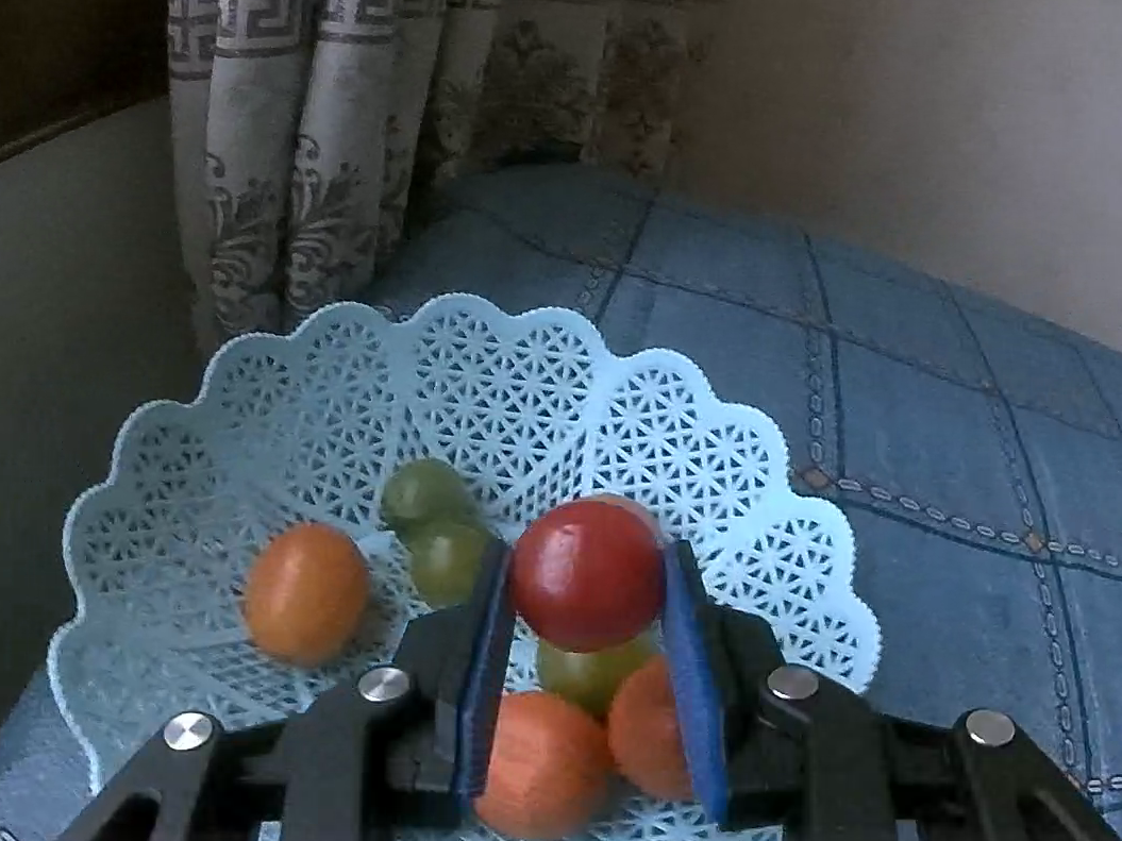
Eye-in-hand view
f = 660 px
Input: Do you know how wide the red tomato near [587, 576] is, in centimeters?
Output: Approximately 2.6cm.
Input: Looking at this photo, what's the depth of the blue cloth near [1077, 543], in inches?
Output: Approximately 10.5in.
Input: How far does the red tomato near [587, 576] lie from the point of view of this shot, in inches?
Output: Approximately 4.1in.
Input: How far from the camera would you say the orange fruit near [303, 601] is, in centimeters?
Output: Approximately 15.9cm.
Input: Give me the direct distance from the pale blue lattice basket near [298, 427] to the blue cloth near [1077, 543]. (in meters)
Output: Approximately 0.368m.
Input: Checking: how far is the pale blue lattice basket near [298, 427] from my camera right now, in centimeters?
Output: Approximately 21.0cm.
